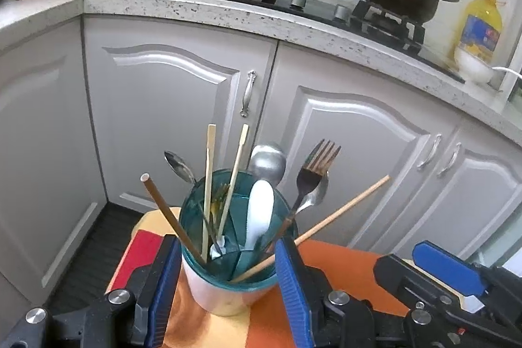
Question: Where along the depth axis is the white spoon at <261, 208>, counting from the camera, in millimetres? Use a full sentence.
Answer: The distance between the lens and the white spoon at <261, 208> is 280 millimetres.

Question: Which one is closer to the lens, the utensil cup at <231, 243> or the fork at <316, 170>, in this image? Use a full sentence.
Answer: Of the utensil cup at <231, 243> and the fork at <316, 170>, the one in front from the camera's view is the fork.

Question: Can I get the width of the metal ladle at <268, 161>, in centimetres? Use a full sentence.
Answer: Side to side, the width of the metal ladle at <268, 161> is about 3.9 centimetres.

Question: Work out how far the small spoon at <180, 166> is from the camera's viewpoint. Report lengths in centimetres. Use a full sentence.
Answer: The camera is separated from the small spoon at <180, 166> by 27.7 centimetres.

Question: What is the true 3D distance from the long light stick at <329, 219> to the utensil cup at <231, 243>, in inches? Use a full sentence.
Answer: The distance from the long light stick at <329, 219> to the utensil cup at <231, 243> is 4.4 inches.

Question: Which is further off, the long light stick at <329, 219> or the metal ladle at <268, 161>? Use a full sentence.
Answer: In terms of distance to the camera, between the long light stick at <329, 219> and the metal ladle at <268, 161> the larger belongs to the metal ladle.

